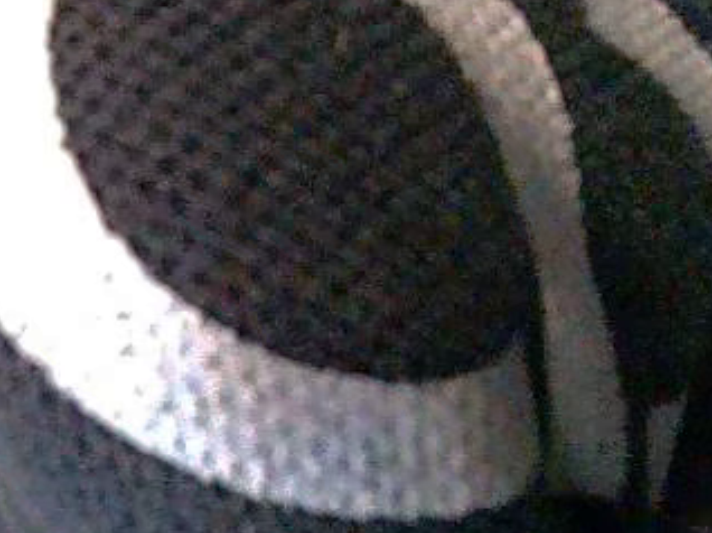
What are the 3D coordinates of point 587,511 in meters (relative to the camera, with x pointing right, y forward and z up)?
(0.015, 0.065, -0.017)

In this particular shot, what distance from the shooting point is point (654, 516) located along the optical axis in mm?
71

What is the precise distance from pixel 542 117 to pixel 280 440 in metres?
0.026

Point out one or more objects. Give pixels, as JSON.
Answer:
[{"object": "black mesh garment", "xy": [334, 218]}]

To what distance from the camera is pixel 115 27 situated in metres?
0.054

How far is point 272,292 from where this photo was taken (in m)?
0.054

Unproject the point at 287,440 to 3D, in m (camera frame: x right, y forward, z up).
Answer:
(-0.004, 0.055, -0.010)

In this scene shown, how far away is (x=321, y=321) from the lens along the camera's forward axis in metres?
0.055

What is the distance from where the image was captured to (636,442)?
66mm

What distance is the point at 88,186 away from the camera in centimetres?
5.4

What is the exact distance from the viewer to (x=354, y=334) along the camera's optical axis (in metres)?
0.055

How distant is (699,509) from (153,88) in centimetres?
5.4

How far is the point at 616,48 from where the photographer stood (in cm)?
6.0

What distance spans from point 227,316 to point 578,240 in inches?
0.91
